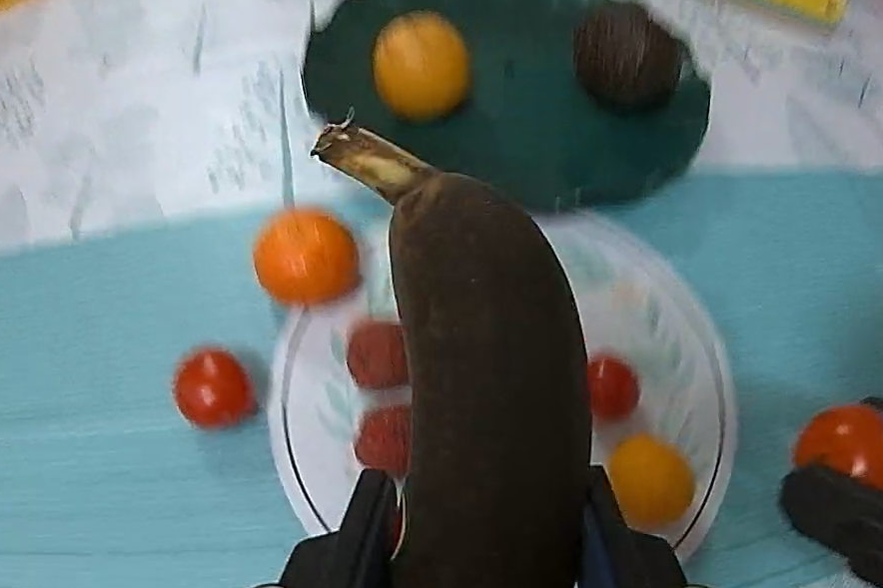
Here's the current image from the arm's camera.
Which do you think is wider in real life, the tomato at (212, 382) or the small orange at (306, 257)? The small orange
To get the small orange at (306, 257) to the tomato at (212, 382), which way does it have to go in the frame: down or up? Down
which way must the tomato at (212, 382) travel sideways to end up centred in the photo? Right
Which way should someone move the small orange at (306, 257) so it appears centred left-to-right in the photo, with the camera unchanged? Right
